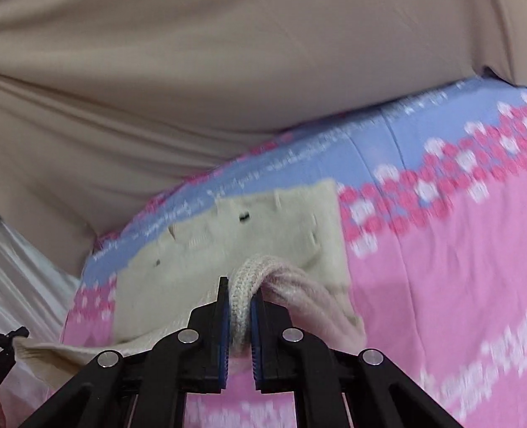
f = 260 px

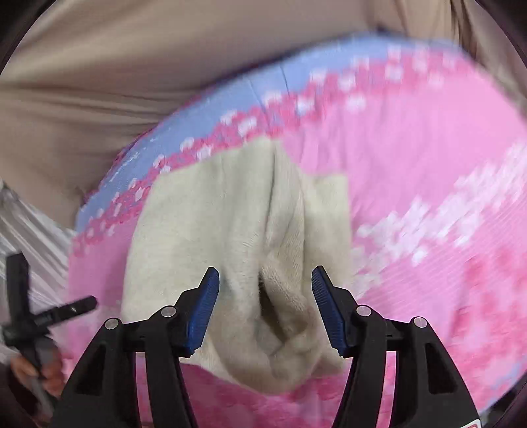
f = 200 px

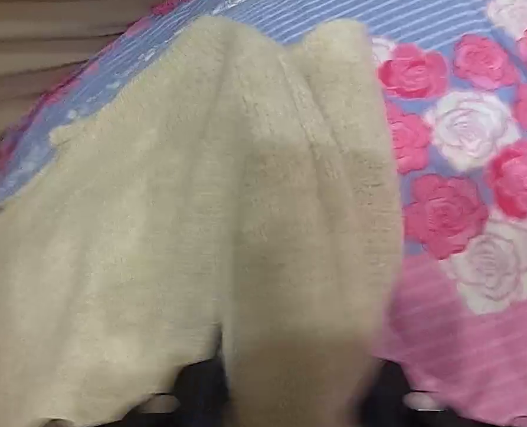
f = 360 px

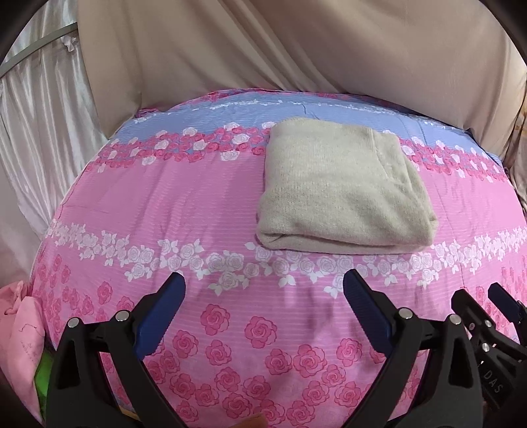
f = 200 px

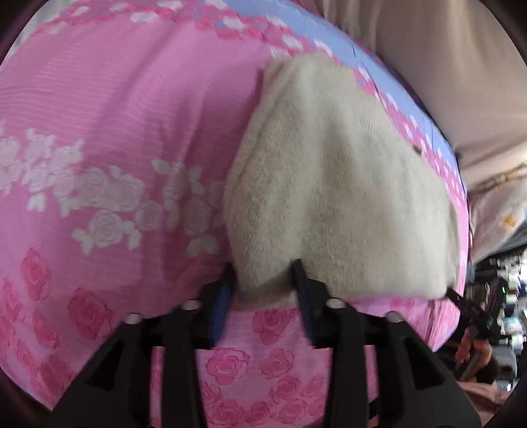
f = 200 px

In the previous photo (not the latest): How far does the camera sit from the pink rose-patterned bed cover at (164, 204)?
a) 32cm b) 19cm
a
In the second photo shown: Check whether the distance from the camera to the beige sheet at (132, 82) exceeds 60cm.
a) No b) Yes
a
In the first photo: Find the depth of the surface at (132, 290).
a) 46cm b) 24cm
a
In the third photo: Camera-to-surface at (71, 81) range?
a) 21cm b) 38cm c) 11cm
b
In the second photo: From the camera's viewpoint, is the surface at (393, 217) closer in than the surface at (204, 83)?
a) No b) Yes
b
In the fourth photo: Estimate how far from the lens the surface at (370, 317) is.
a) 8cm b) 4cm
a
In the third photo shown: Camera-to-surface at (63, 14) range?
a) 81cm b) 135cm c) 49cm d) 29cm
d
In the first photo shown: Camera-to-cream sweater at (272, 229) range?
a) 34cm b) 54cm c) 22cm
a
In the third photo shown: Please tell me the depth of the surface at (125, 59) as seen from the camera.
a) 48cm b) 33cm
b
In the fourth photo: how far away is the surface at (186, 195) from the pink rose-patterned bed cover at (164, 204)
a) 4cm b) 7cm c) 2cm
a
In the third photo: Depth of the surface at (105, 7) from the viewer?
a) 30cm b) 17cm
a
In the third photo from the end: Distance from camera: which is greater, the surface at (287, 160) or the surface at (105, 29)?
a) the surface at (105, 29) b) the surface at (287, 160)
a
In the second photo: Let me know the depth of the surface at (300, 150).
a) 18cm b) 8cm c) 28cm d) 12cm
c
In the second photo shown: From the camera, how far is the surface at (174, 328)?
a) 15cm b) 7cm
b
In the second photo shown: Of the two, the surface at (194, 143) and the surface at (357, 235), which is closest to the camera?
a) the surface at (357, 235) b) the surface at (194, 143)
a
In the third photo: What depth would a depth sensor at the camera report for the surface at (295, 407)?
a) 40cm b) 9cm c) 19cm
b
